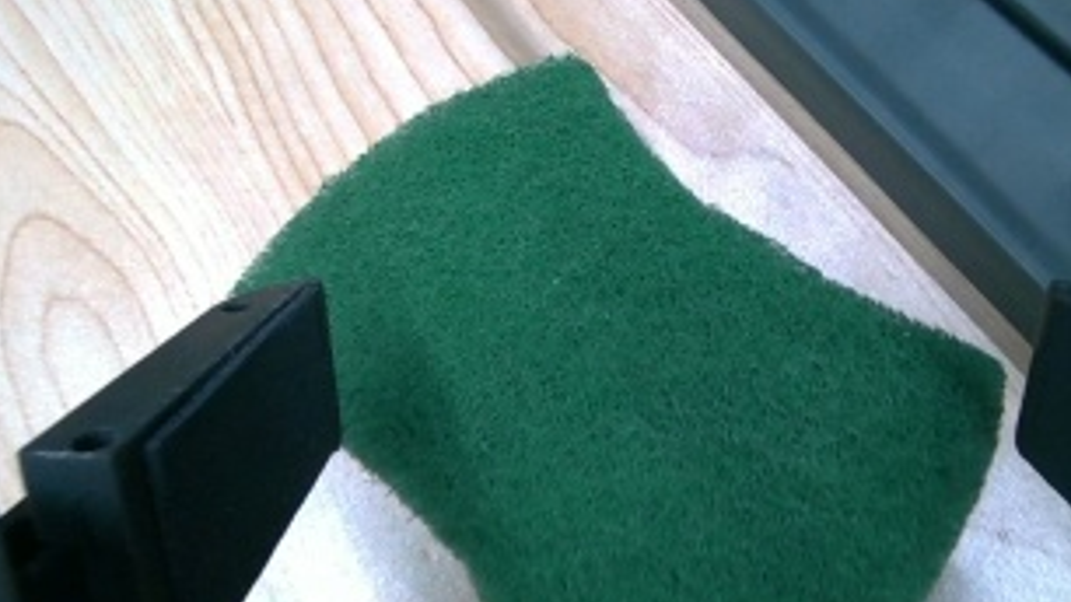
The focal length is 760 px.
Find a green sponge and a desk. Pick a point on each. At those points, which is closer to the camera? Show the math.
Green sponge: pixel (645, 460), depth ≈ 10.3 cm
Desk: pixel (85, 92), depth ≈ 16.6 cm
Depths: 10.3 < 16.6
Closer to the camera: green sponge
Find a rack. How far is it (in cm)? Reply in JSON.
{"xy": [957, 61], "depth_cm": 13.1}
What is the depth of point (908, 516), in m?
0.10
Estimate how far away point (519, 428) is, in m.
0.11
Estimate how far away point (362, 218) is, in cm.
13.1
